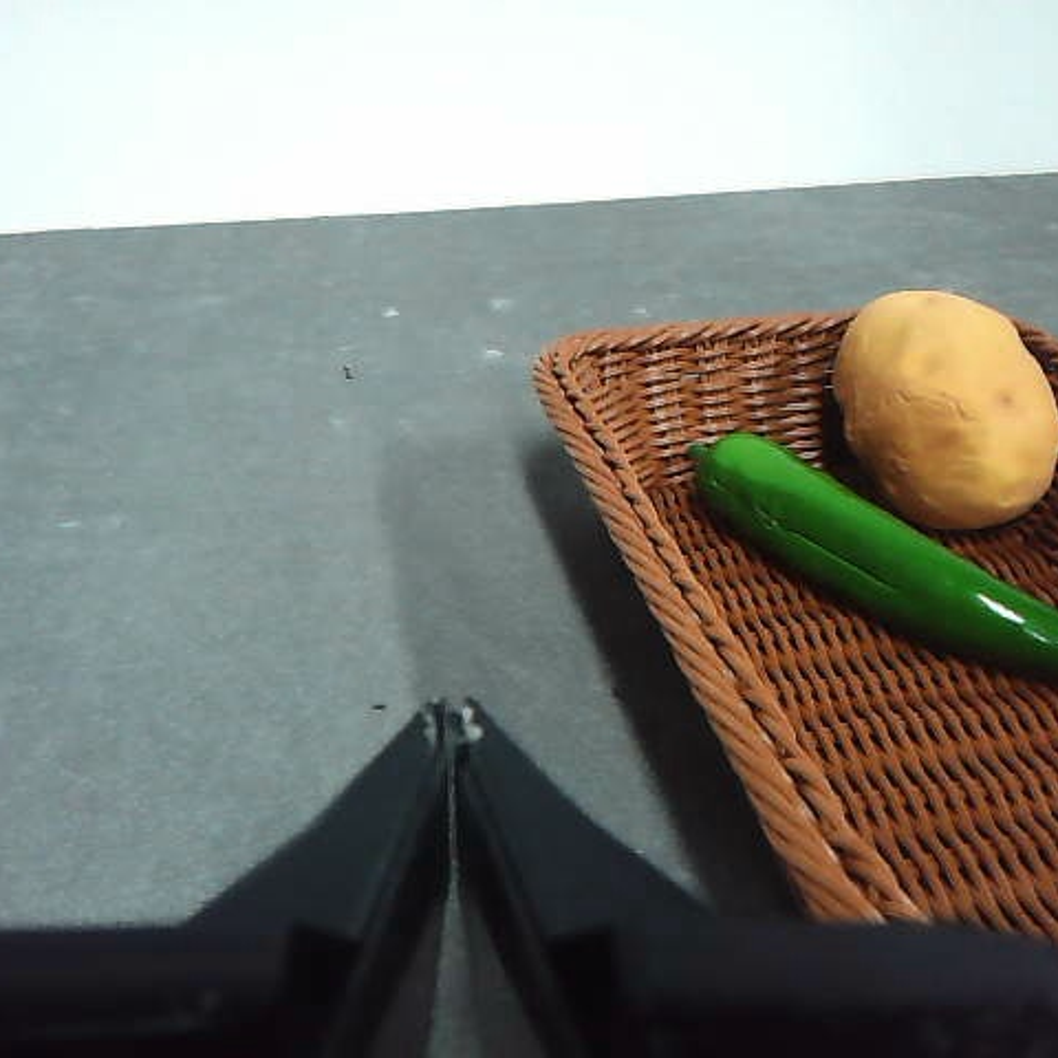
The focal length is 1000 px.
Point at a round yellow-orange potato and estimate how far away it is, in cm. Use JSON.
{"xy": [946, 408], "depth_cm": 33.1}
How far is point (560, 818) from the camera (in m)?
0.10
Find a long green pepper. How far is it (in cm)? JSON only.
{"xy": [887, 563], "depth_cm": 30.4}
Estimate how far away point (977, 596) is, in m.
0.29
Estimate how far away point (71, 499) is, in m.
0.41
